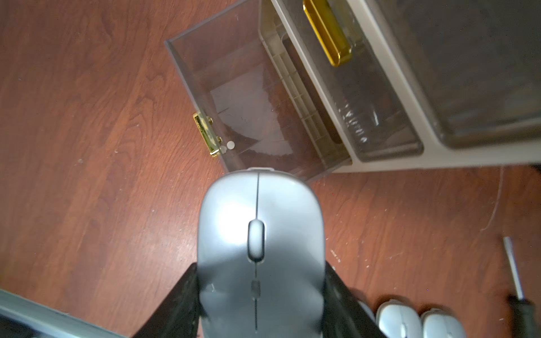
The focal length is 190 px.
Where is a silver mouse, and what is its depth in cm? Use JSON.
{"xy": [260, 236], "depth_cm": 7.6}
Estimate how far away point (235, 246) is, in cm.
7.7
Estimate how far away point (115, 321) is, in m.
0.23
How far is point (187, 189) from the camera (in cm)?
24.7
